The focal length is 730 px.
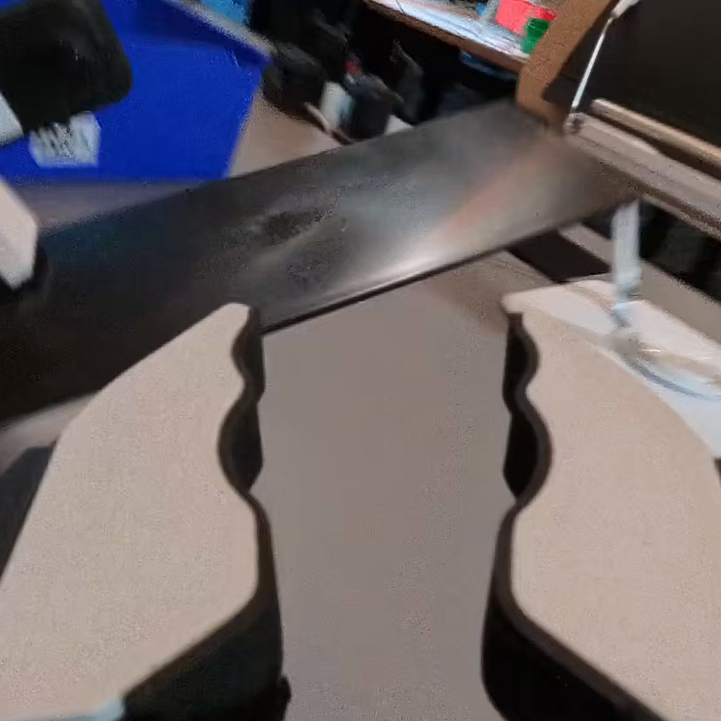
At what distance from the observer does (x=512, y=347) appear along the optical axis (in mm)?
123

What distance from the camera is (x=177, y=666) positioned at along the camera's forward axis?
6.8cm

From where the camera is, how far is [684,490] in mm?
87

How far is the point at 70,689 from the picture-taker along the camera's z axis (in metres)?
0.07

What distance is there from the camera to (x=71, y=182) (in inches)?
20.09

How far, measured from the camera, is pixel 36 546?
80 millimetres

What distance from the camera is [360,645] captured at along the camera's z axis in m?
0.26

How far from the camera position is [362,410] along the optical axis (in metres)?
0.38

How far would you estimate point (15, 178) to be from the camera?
0.49 meters
